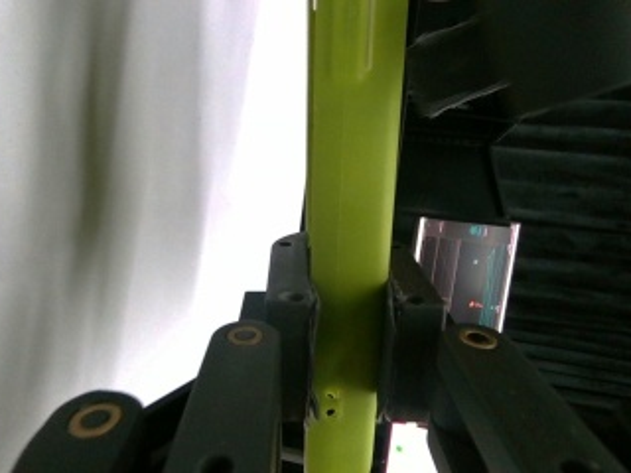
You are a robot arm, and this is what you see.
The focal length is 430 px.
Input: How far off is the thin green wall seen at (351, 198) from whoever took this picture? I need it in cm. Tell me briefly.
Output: About 7.8cm.
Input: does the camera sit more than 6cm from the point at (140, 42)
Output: Yep
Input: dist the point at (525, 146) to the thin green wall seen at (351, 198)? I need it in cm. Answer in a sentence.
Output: My estimate is 246.6cm.
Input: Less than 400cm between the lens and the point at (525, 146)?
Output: Yep
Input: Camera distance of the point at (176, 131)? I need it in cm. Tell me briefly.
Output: Maybe 16.2cm.
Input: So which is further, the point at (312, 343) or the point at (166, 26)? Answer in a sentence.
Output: The point at (166, 26) is further away.
